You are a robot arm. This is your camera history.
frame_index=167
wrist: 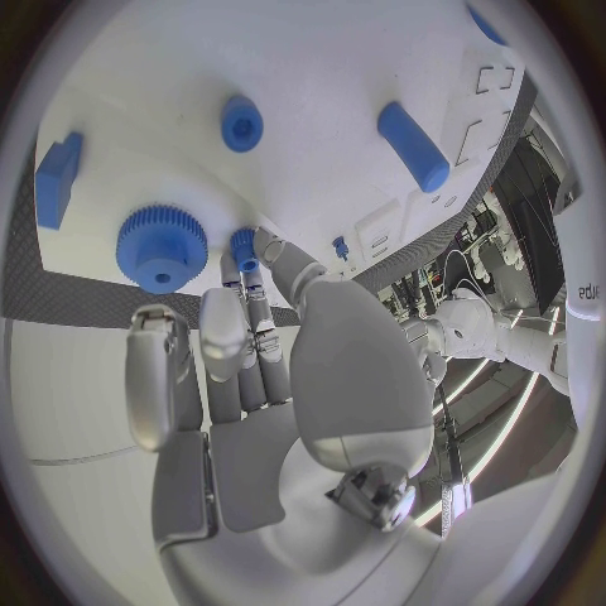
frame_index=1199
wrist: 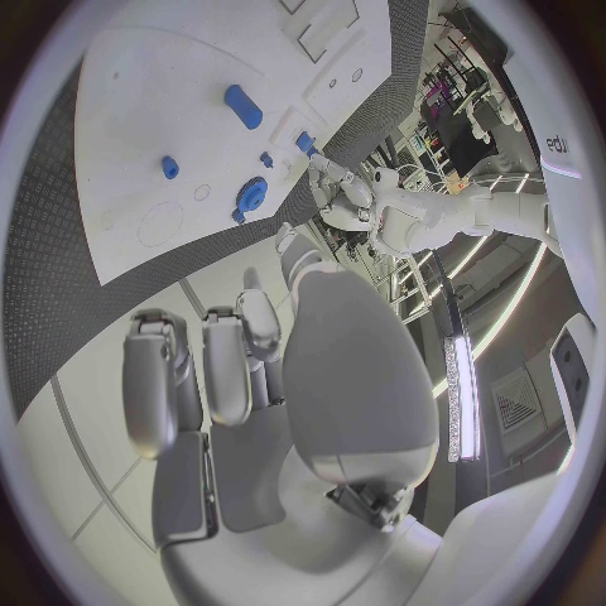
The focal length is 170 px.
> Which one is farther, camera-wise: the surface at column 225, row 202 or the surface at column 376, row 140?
surface at column 376, row 140
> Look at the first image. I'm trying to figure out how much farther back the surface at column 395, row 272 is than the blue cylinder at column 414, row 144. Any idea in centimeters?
39.7
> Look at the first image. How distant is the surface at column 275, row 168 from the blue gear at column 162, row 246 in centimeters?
7.3
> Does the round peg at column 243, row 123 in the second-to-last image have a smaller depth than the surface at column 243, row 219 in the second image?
yep
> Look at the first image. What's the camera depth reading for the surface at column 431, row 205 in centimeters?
16.6
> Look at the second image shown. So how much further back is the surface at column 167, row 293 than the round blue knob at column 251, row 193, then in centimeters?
58.7
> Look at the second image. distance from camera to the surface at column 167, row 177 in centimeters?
10.4
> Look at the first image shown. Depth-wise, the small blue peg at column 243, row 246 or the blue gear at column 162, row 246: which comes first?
blue gear
